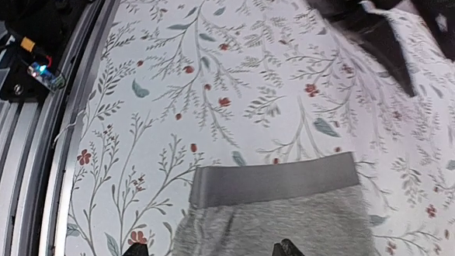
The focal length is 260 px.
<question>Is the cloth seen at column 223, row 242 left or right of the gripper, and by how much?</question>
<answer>Roughly 0.5 inches right for the cloth seen at column 223, row 242.</answer>
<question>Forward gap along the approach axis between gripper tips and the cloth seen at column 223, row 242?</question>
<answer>3.0 inches from the fingertips.</answer>
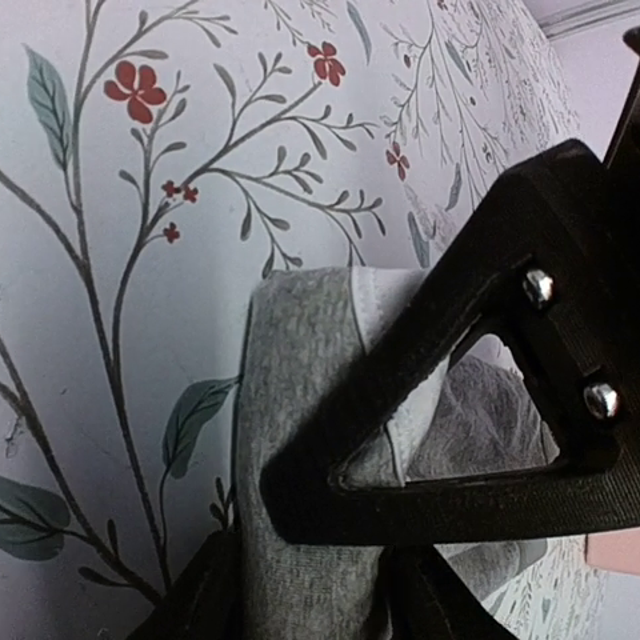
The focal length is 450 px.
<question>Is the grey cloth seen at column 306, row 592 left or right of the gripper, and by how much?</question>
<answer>Roughly 0.1 inches left for the grey cloth seen at column 306, row 592.</answer>
